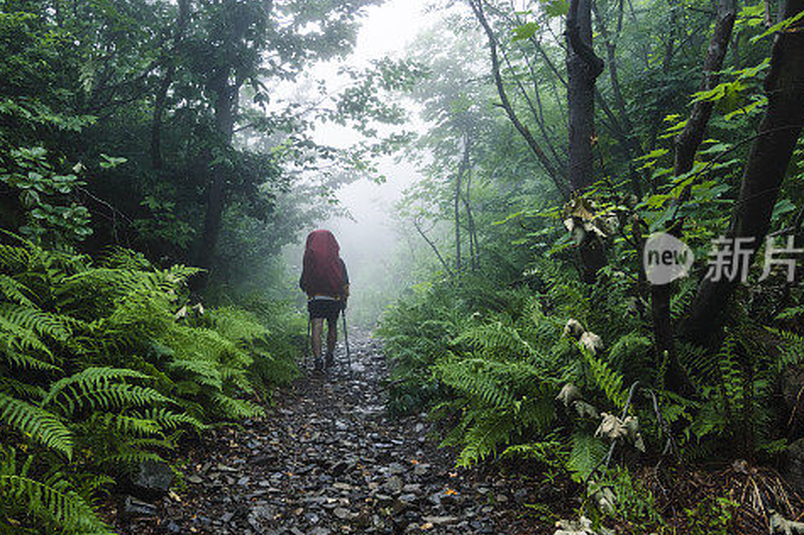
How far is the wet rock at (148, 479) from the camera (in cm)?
365.4
